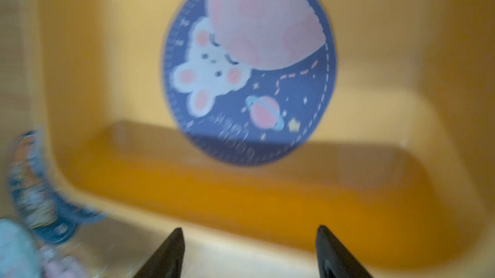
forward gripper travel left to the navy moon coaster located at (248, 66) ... 5.3 inches.
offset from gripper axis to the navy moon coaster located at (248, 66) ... Right 0.1 inches, then up 2.1 inches.
